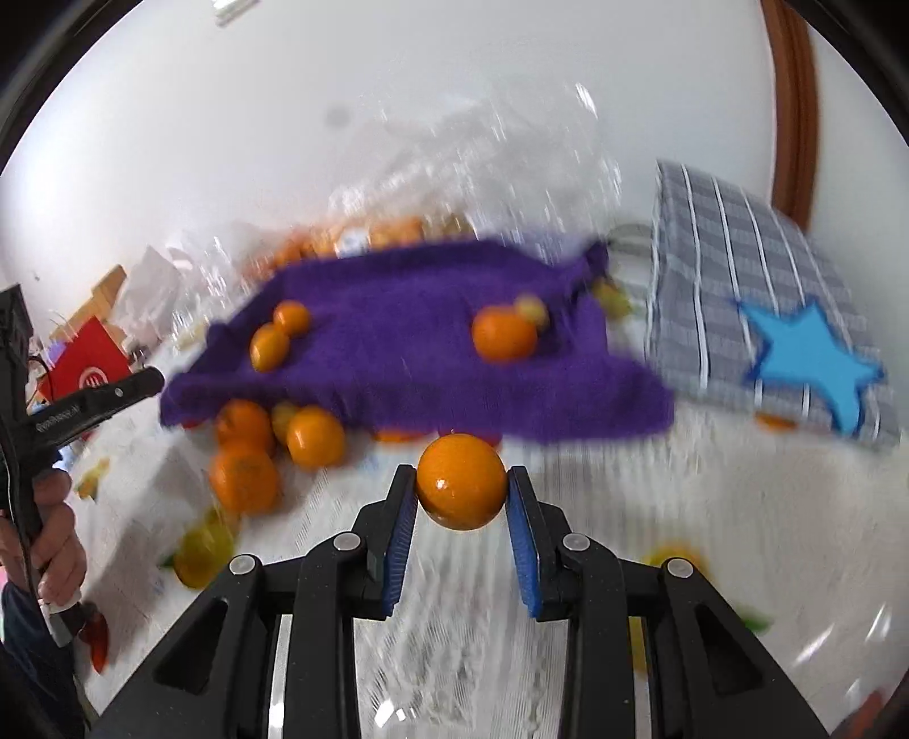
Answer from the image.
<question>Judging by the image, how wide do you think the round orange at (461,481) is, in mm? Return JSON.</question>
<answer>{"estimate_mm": 29}</answer>
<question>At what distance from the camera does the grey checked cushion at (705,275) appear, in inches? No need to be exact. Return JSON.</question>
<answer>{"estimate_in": 9}</answer>
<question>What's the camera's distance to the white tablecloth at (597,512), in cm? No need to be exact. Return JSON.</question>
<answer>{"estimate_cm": 15}</answer>
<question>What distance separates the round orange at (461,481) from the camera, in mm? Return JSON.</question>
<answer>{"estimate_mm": 104}</answer>
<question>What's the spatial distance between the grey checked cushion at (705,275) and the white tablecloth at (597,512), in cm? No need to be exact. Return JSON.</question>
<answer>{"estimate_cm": 23}</answer>
